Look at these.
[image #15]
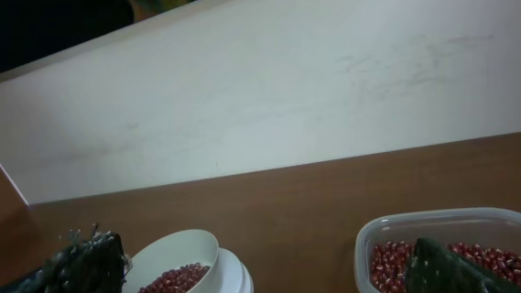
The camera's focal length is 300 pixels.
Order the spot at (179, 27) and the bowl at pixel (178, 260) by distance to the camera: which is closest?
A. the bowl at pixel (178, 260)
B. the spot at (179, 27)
A
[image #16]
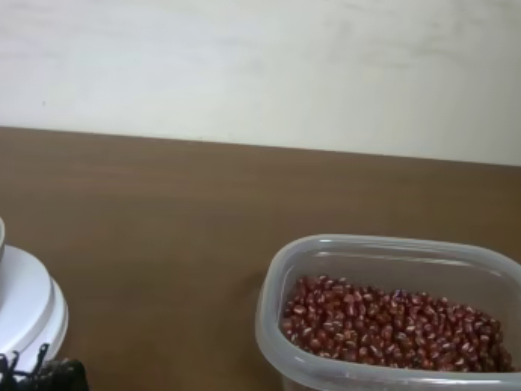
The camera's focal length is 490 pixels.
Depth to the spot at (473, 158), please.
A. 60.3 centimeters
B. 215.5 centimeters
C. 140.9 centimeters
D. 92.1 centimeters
A
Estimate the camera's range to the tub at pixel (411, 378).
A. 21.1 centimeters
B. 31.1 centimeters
A
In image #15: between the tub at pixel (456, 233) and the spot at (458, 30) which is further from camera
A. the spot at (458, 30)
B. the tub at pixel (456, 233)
A
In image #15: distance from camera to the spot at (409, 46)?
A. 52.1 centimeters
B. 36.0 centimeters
A
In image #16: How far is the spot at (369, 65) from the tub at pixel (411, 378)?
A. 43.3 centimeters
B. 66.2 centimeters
A
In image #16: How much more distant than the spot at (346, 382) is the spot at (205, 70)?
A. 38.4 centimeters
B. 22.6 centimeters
A
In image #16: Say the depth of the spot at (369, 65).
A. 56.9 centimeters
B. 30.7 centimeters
A
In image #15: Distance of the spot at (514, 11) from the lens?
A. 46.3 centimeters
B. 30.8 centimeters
A
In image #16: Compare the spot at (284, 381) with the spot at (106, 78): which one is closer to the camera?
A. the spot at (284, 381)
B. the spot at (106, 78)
A
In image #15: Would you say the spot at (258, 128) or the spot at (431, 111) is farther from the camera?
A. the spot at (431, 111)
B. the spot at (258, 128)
B
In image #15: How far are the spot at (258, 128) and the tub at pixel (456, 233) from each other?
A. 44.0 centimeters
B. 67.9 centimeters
A
